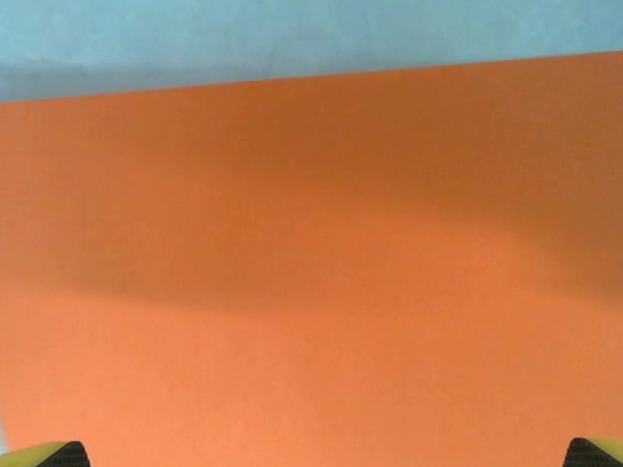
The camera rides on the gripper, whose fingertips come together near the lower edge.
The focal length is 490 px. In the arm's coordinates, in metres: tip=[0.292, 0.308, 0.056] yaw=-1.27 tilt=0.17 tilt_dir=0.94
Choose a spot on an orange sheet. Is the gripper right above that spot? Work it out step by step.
Orange sheet: at (325, 313)
Spot straight below the gripper: (340, 360)
Offset right in the picture ~ -0.004 m
Offset up in the picture ~ 0.014 m
Picture right, in the arm's axes = (cos(yaw), sin(yaw)) = (cos(-1.27), sin(-1.27)) = (0.296, -0.955)
Picture up, in the arm's axes = (-sin(yaw), cos(yaw)) = (0.955, 0.296)
Move = offset right * picture right + offset up * picture up = -0.004 * (0.296, -0.955) + 0.014 * (0.955, 0.296) = (0.012, 0.008) m
New position = tip + move = (0.292, 0.308) + (0.012, 0.008) = (0.304, 0.316) m
Length of the move = sqrt(0.012**2 + 0.008**2) = 0.014 m
Lined up (within 0.02 m)? 0.014 < 0.02, so yes
